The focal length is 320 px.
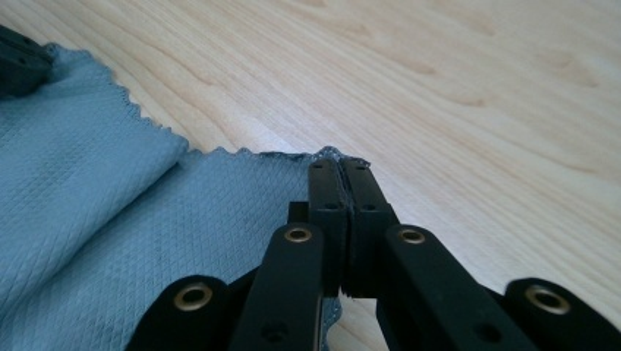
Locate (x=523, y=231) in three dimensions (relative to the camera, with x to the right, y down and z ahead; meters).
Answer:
(0.099, 0.026, 0.147)

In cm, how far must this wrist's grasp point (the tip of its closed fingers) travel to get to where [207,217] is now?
5.3

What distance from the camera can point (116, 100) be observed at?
16.4 cm

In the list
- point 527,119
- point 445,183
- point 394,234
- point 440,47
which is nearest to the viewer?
point 394,234

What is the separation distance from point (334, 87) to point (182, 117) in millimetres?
83

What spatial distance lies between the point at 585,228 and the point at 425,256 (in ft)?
0.448

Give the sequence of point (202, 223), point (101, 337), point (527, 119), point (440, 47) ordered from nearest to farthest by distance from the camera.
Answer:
point (101, 337) < point (202, 223) < point (527, 119) < point (440, 47)

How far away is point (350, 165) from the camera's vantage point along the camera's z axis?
0.332 feet

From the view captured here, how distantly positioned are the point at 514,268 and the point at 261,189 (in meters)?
0.117

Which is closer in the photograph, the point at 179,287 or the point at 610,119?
the point at 179,287

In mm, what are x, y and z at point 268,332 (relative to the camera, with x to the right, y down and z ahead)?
(-6, 24, 48)

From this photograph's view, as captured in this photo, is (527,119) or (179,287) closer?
(179,287)

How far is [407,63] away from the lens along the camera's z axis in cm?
19.0

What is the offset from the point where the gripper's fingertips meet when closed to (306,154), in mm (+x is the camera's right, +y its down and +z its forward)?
(-10, -17, 41)

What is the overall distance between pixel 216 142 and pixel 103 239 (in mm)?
65

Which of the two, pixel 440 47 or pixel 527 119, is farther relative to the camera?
pixel 440 47

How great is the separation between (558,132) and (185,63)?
212 millimetres

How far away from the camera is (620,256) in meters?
0.145

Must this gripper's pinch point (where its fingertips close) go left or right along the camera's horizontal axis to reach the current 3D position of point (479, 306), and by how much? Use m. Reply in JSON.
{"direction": "right", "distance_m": 0.019}

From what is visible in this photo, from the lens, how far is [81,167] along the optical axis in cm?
13.9

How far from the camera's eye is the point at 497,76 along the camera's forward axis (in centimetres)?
19.0

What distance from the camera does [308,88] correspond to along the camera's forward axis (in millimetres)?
177

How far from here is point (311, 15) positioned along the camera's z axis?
20.4 cm

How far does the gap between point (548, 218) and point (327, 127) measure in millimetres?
115

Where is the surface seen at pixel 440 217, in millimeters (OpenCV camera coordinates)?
(61, 20, 148)

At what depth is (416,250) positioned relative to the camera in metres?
0.067

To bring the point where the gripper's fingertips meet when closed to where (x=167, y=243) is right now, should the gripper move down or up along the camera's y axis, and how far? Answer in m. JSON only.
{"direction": "down", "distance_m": 0.019}
